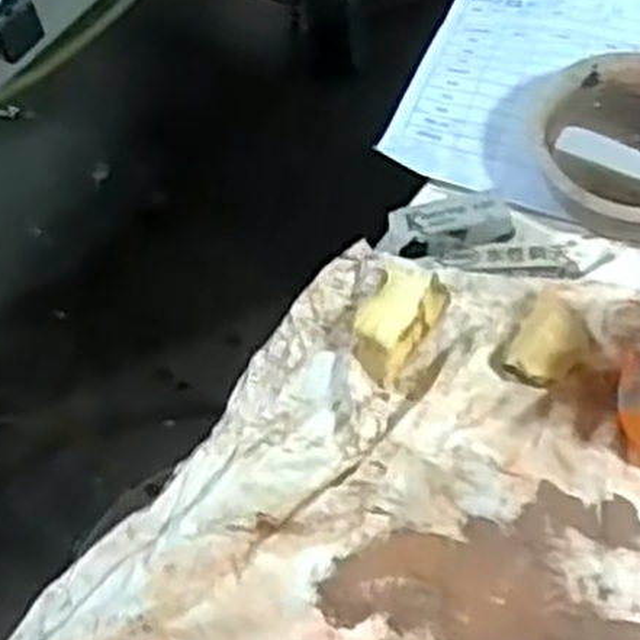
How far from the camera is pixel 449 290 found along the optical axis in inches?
23.22

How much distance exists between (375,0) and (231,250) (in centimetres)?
52.9

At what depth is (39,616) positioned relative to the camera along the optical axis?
20.56 inches

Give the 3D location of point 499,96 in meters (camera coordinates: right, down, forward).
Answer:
(0.118, -0.146, 0.671)

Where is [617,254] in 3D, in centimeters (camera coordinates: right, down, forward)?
(16.9, -3.7, 59.2)

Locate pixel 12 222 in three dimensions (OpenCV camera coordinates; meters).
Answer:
(-0.468, -0.152, 1.637)

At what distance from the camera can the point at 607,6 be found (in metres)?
0.702

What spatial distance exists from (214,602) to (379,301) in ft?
0.554

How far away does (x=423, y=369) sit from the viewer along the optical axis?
566 mm

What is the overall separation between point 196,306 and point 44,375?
27.1 cm

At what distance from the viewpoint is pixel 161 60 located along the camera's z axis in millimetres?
1759

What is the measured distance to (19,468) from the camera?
1624 mm

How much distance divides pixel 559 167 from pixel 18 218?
1213 millimetres

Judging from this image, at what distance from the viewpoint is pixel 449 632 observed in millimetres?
498

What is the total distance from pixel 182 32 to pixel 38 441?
0.701m

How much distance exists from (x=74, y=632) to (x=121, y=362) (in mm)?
1212

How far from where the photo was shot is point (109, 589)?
0.530m

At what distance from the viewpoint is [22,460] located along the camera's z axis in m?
1.622

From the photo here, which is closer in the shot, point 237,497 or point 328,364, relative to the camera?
point 237,497
